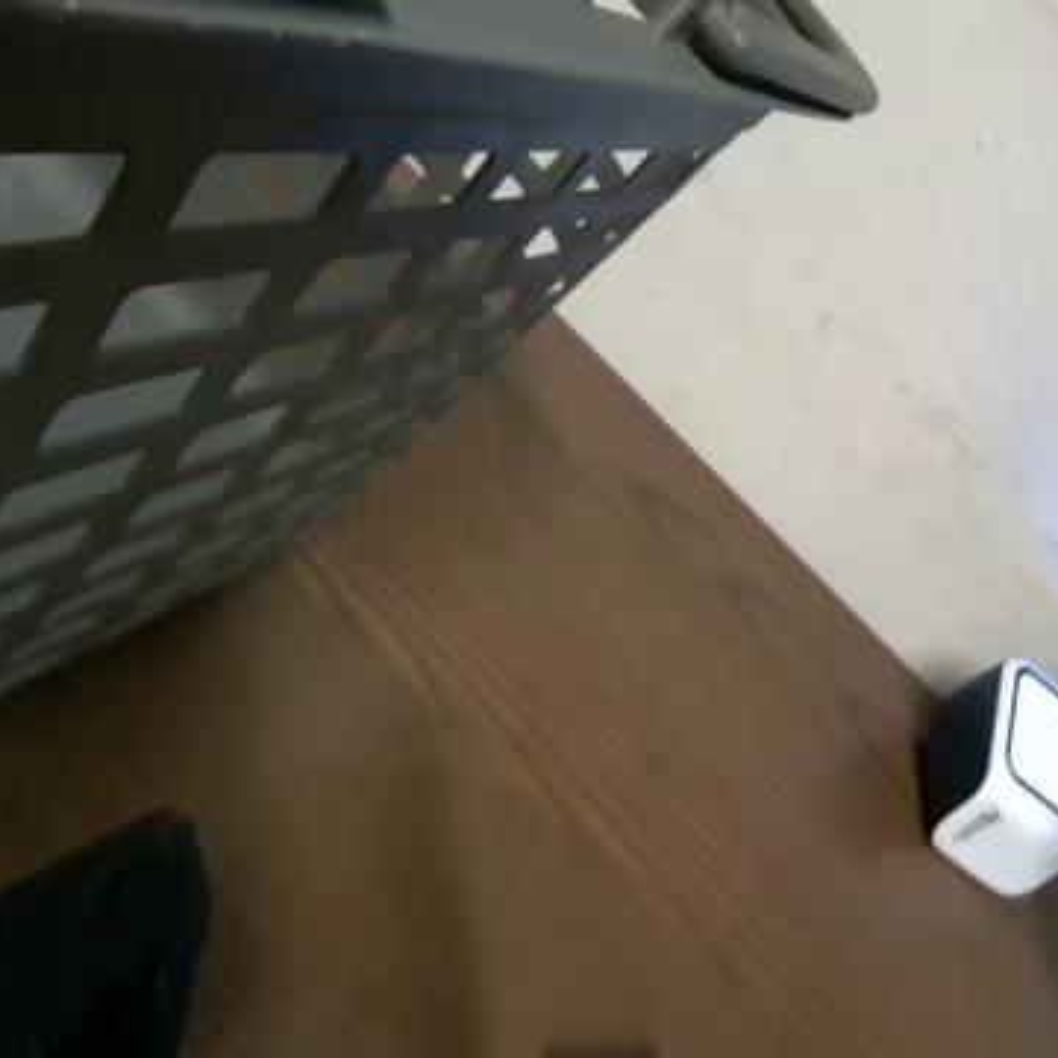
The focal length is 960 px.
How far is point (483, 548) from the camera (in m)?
0.47
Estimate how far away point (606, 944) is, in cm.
37.5
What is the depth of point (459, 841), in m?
0.36
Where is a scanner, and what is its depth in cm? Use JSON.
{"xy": [1009, 780], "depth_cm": 55.7}
